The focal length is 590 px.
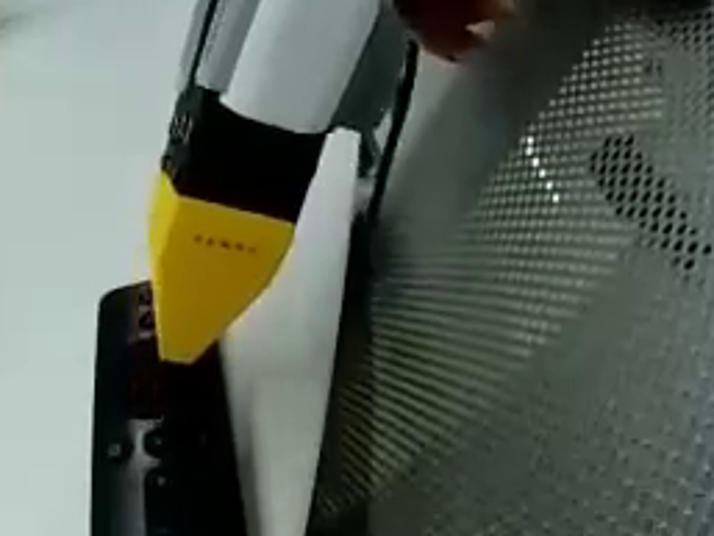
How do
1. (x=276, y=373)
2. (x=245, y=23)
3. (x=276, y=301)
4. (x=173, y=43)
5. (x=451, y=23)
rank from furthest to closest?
(x=173, y=43) > (x=276, y=301) > (x=276, y=373) > (x=451, y=23) > (x=245, y=23)

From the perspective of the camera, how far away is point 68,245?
0.217 meters

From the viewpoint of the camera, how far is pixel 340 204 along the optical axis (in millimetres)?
255

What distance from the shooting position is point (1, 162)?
0.275 metres

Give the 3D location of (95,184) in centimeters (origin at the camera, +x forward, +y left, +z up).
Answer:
(25.7, 12.0, 4.3)

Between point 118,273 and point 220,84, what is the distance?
0.131 m

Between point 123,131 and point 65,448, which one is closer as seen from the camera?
point 65,448

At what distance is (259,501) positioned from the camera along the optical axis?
0.460ft

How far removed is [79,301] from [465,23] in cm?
15.7

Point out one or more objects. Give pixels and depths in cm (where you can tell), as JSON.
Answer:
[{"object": "long black remote control", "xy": [168, 529], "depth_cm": 11.1}, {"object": "grey mesh chair", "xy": [690, 501]}]

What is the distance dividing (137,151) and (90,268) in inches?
3.86

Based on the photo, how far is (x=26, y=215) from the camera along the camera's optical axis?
9.20 inches

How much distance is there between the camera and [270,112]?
0.098 metres

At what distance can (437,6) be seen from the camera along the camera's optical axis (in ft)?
0.455

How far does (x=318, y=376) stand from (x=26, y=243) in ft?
0.455

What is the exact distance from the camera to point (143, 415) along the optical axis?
13.4 centimetres

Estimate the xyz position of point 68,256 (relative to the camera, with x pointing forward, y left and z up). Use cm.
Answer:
(21.1, 11.2, 0.7)

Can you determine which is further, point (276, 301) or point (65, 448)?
point (276, 301)
